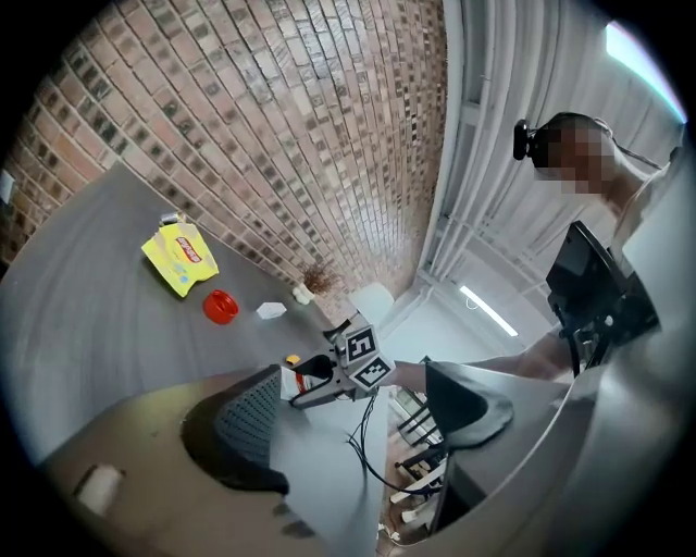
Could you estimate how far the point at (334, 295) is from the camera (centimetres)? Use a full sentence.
Looking through the camera, the point at (334, 295) is about 158.2 cm away.
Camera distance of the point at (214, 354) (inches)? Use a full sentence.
The point at (214, 354) has a depth from the camera of 7.4 in.
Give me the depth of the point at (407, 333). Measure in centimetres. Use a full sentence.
From the lens, the point at (407, 333) is about 346.3 cm away.
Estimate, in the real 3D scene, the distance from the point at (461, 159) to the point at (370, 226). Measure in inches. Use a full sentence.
Measured point to point, the point at (461, 159) and the point at (370, 226) are 61.3 in apart.
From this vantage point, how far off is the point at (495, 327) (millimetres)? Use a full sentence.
Measured from the camera, the point at (495, 327) is 2544 mm away.
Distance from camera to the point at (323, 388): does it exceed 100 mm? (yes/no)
Yes.
